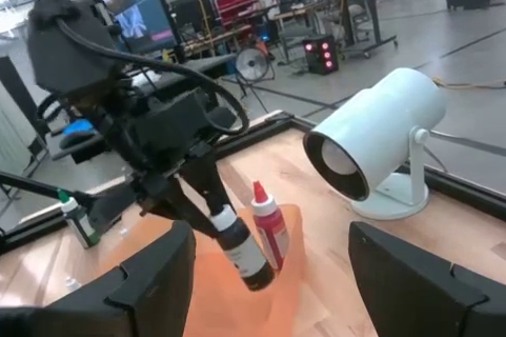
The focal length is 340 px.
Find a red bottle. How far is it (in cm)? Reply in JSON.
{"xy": [267, 216], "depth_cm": 38.9}
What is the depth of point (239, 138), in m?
0.859
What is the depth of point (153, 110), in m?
0.315
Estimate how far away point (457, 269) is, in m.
0.072
